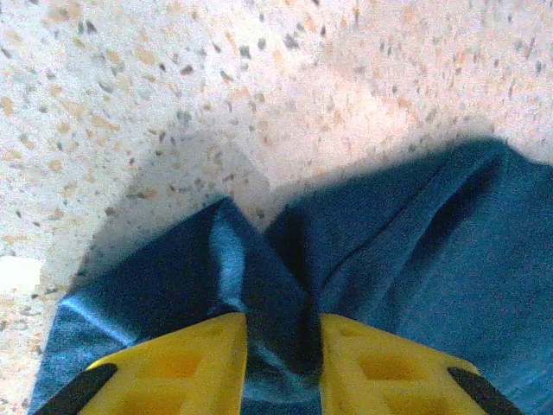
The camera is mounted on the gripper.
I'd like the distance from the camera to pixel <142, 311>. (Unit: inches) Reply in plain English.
The camera is separated from pixel <142, 311> by 3.5 in.
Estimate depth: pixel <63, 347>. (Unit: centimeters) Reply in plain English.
Pixel <63, 347> sits 9.2 cm from the camera.
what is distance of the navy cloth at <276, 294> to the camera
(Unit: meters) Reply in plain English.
The navy cloth at <276, 294> is at a depth of 0.092 m.
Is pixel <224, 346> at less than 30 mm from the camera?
no
